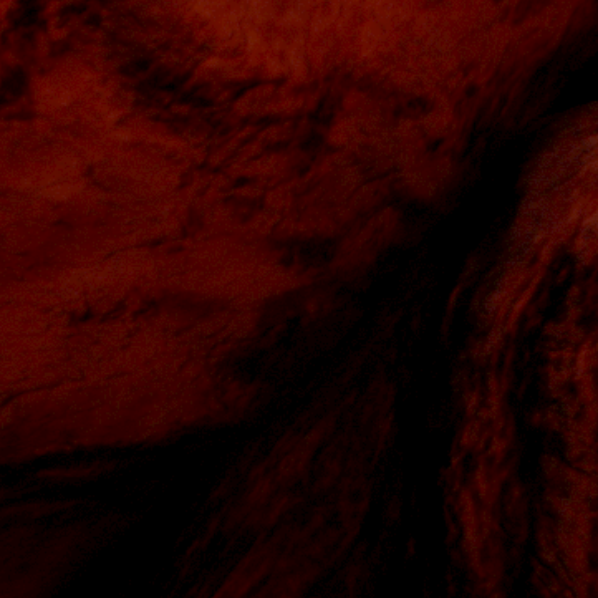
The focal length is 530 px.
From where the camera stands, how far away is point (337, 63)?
2287 millimetres

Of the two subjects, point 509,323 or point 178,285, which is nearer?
point 509,323

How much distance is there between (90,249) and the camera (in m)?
2.37

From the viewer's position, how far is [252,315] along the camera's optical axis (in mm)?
2837

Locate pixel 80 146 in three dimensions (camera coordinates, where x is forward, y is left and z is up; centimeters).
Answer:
(211, 75, 52)

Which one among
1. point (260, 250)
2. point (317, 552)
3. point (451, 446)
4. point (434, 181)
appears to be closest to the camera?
point (451, 446)

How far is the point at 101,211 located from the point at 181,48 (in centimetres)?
70

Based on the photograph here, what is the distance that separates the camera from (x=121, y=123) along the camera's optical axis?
2.10 metres

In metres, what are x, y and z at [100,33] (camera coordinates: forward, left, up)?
(1.90, 0.60, 0.82)

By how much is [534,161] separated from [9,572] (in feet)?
12.8

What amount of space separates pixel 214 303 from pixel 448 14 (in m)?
1.70

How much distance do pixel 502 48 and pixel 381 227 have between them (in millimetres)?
1079

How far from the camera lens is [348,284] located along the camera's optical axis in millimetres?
2987

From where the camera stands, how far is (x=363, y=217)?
2866 millimetres

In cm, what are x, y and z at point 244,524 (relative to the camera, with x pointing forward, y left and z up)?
(273, 28, -119)

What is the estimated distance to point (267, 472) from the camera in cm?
285

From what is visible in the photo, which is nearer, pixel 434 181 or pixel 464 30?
pixel 464 30

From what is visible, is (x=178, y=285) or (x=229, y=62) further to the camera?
(x=178, y=285)

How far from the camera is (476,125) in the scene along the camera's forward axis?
9.49ft

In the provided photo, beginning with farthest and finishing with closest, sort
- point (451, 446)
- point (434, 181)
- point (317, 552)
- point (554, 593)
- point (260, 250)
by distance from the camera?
point (434, 181) → point (260, 250) → point (317, 552) → point (451, 446) → point (554, 593)

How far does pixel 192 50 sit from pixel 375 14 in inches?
29.7

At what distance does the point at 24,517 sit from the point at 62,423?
850 mm

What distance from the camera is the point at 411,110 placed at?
2601mm
